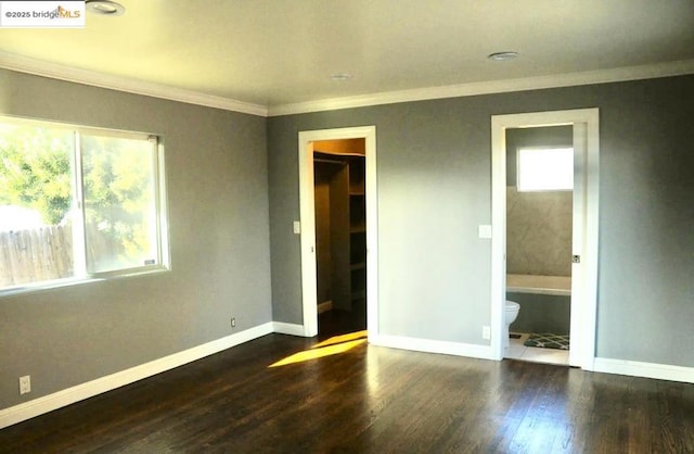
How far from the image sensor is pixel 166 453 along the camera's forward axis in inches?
118

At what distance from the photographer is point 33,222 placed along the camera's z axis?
11.6ft

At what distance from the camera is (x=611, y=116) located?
159 inches

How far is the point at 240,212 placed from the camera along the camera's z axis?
524 cm

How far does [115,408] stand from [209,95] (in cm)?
271

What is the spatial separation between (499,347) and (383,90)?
2.48 m

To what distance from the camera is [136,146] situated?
169 inches

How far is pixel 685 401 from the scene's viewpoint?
3592 millimetres

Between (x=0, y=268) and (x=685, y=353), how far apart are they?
4.89 meters

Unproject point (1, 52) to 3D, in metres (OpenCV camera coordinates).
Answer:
(-2.13, -1.07, 3.19)

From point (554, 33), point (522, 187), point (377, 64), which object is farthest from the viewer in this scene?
point (522, 187)

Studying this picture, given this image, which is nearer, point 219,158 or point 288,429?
point 288,429

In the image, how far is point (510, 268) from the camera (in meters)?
6.71

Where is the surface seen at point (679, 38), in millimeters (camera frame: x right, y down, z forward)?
(2013, -1140, 3137)

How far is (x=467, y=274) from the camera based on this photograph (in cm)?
463

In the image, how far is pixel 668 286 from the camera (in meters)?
3.95

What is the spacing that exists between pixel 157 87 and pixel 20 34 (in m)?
1.46

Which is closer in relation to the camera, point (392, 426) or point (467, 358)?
point (392, 426)

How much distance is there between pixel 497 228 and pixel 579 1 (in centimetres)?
227

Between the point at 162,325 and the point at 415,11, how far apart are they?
10.7ft

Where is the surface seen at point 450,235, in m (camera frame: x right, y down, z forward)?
(0.93, 0.07, 4.67)

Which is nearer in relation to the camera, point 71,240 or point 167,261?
point 71,240

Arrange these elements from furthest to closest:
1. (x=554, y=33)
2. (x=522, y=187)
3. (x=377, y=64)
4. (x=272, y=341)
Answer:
1. (x=522, y=187)
2. (x=272, y=341)
3. (x=377, y=64)
4. (x=554, y=33)
